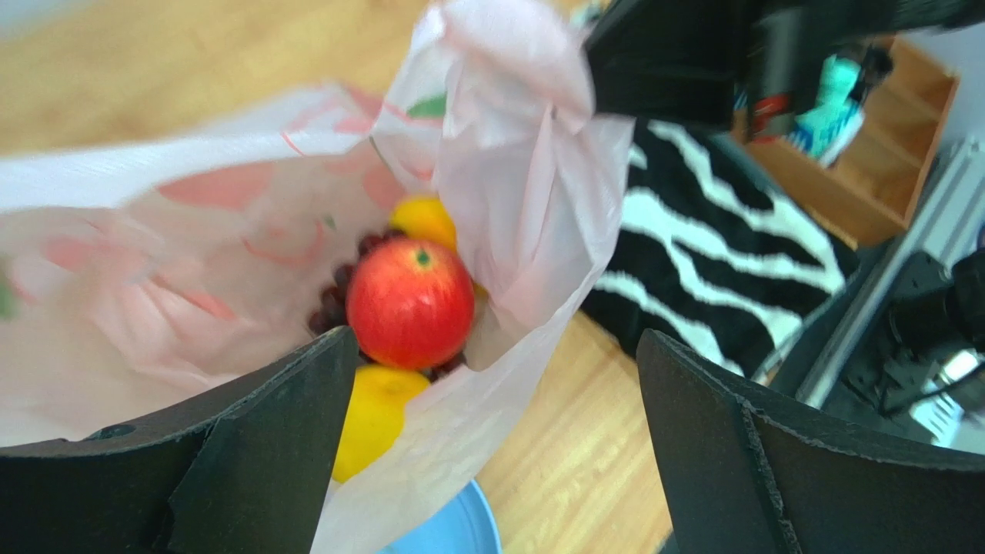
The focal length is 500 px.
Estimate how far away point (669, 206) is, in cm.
46.5
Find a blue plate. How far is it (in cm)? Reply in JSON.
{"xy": [459, 532], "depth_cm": 36.2}
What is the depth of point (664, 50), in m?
0.184
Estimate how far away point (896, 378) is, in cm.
47.3
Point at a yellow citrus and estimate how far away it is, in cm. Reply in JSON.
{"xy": [385, 385], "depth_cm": 29.5}
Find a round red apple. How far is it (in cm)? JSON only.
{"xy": [412, 297], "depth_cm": 28.9}
